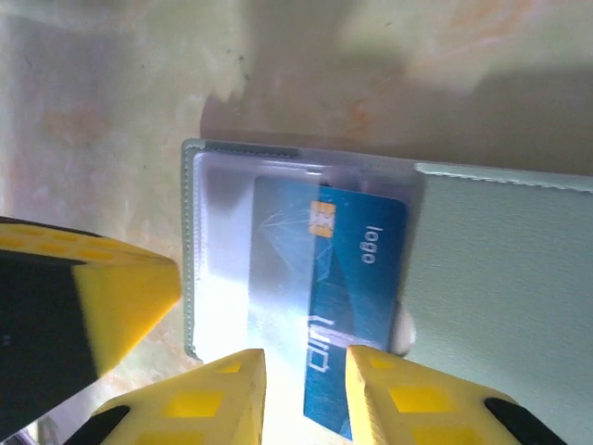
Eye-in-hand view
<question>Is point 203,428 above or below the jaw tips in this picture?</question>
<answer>below</answer>
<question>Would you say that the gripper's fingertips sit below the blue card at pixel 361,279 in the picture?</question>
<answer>yes</answer>
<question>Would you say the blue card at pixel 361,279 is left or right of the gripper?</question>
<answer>right</answer>
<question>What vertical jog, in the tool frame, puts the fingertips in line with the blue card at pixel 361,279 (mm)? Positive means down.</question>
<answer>-9</answer>
